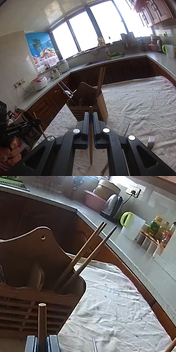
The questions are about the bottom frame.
[request] Can you estimate how far the wooden utensil holder seen at x=29, y=300 is from pixel x=48, y=308?
[reply] That's roughly 4 cm.
[request] Pixel x=166, y=193 and pixel x=116, y=302: which one is nearer to the camera?
[reply] Pixel x=116, y=302 is nearer.
[request] Estimate the distance between the camera and pixel x=48, y=308.
[reply] The depth is 30 cm.
[request] Work out how far pixel x=166, y=193 is from pixel x=170, y=176.
[reply] I get 40 cm.
